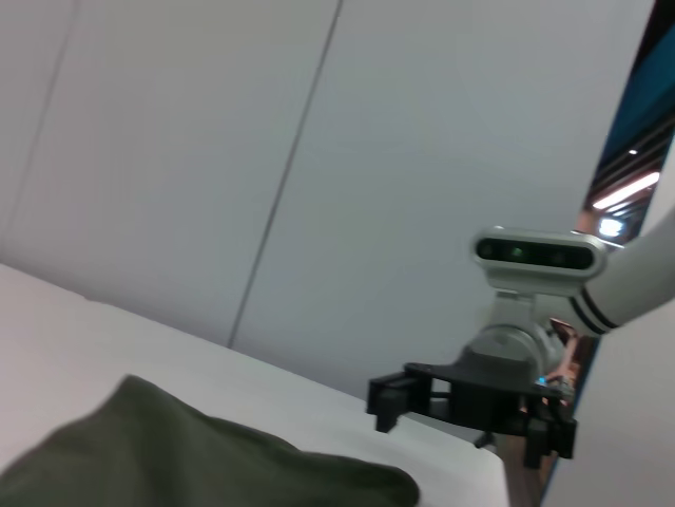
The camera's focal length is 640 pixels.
Operator: If you measured from the camera, would the spot at pixel [25, 274] or the spot at pixel [636, 451] be closer? Return JSON.
Robot: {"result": "spot at pixel [25, 274]"}
Operator: Straight-line distance, the spot at pixel [329, 129] to the spot at pixel [636, 451] (m)? Return JSON.
Robot: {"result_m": 1.78}
Operator: I want to know how far the spot at pixel [415, 468] is from the camera. In m, please. Return JSON.
Robot: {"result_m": 0.63}
